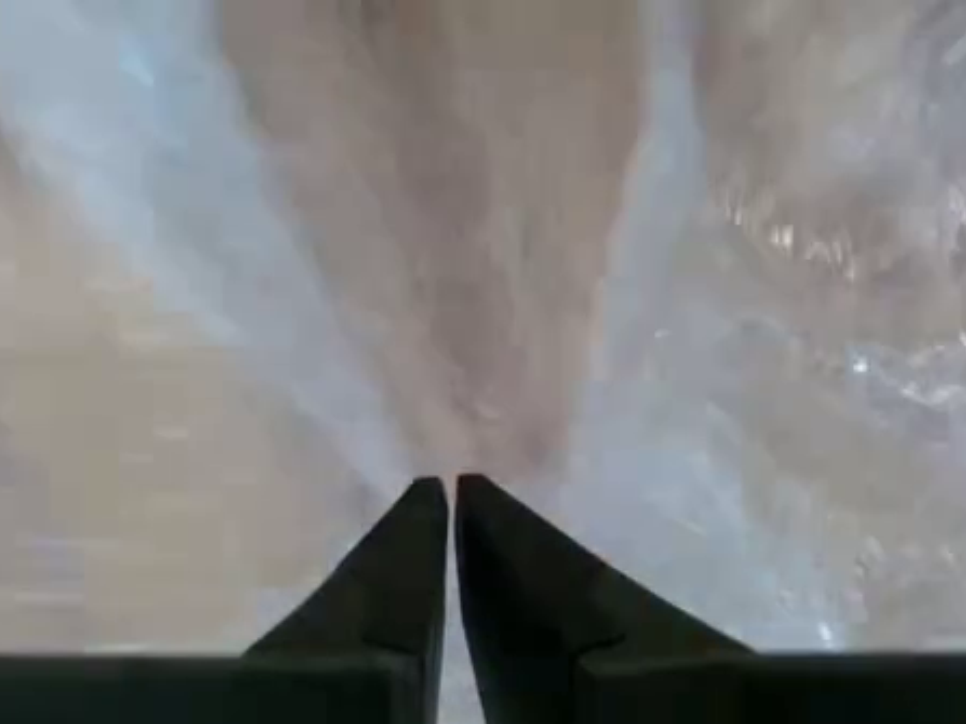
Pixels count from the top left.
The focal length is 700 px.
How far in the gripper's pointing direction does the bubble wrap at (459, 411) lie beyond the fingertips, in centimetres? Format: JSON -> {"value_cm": 5.7}
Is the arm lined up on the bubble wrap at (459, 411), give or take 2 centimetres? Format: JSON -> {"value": true}
